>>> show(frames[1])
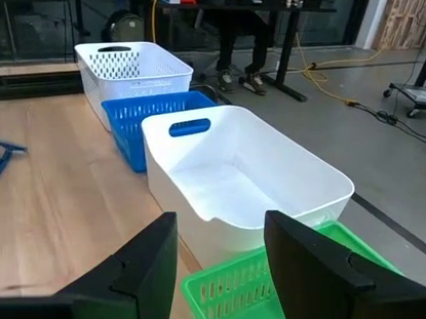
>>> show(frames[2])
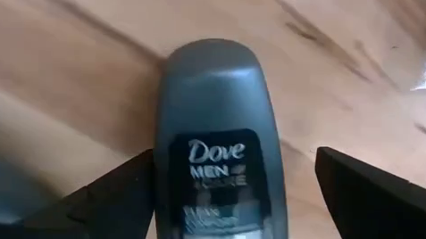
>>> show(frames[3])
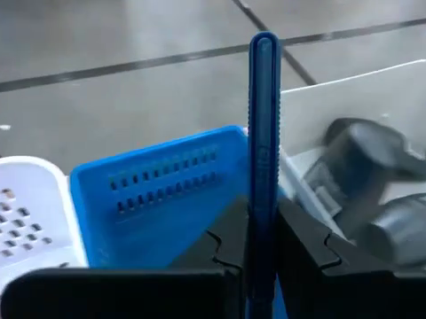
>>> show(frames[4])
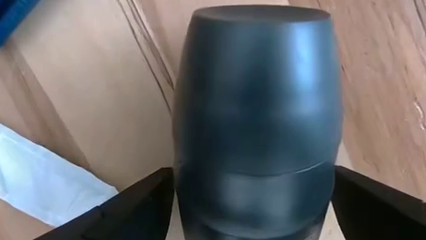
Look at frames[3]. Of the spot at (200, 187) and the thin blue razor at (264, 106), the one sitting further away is the spot at (200, 187).
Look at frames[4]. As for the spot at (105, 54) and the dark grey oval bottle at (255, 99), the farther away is the spot at (105, 54).
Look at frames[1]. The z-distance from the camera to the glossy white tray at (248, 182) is 42.0 centimetres.
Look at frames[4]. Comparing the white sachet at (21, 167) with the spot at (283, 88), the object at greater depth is the white sachet at (21, 167).
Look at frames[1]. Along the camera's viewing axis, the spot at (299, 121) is 275.3 centimetres out.
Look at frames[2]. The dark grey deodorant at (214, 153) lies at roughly 8.2 centimetres from the camera.
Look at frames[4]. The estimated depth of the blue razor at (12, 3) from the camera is 9.3 centimetres.
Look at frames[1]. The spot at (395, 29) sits 528.0 centimetres from the camera.
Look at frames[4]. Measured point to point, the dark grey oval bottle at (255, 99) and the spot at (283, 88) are 0.7 centimetres apart.
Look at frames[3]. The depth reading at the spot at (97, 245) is 15.4 centimetres.
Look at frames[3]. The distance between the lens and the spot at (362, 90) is 22.4 centimetres.
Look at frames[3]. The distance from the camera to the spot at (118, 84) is 153.2 centimetres.
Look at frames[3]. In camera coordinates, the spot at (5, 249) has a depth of 17.3 centimetres.
